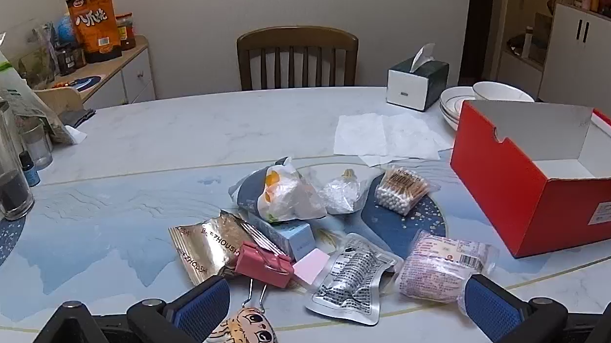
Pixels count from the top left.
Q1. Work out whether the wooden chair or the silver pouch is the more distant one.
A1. the wooden chair

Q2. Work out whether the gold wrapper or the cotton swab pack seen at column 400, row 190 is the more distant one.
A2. the cotton swab pack

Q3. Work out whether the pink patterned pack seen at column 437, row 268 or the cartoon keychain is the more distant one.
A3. the pink patterned pack

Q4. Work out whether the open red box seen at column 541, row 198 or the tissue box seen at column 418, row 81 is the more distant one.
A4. the tissue box

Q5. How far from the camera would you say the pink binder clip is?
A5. approximately 12.8 inches

